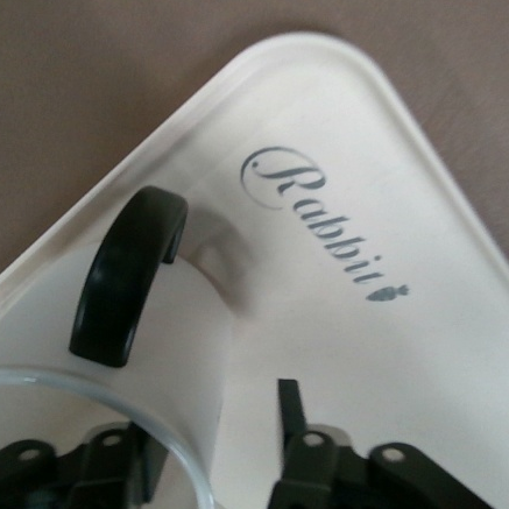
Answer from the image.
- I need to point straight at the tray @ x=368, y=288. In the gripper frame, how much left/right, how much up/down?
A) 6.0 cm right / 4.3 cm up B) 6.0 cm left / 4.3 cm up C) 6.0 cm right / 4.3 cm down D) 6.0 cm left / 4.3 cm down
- A
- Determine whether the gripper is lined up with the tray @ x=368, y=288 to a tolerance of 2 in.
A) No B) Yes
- A
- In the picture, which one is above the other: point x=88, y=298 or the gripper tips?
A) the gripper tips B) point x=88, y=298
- B
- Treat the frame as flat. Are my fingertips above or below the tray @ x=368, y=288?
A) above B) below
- B
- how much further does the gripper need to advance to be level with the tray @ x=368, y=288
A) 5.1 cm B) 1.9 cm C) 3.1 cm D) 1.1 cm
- C
